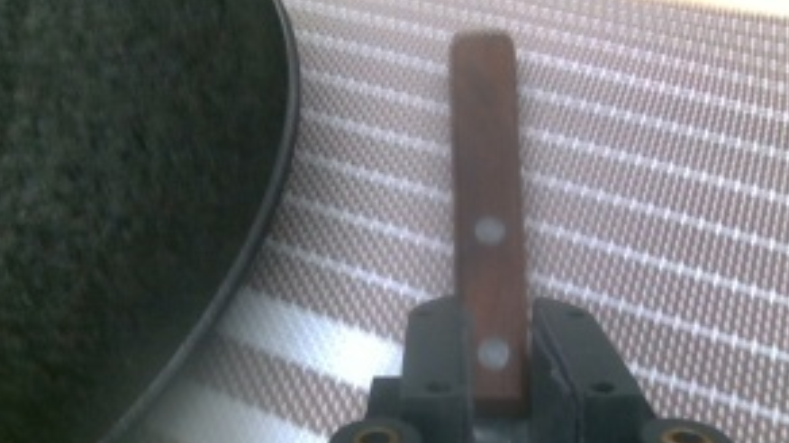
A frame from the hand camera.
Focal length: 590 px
Please work out how wide the dark wooden handle is.

To fit around the dark wooden handle, the fingers should spread 11 mm.

How far is the dark wooden handle from where the picture was taken?

The dark wooden handle is at a depth of 108 mm.

From where this photo was taken, how far away is the striped placemat?

The image puts the striped placemat at a depth of 129 mm.

